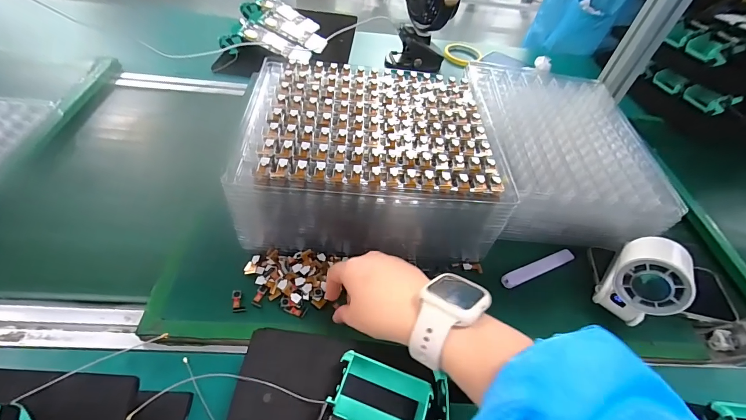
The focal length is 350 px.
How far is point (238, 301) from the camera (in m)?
0.358
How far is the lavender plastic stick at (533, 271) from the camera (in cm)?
42.2
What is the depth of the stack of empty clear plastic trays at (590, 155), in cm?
51.1
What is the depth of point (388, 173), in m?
0.376
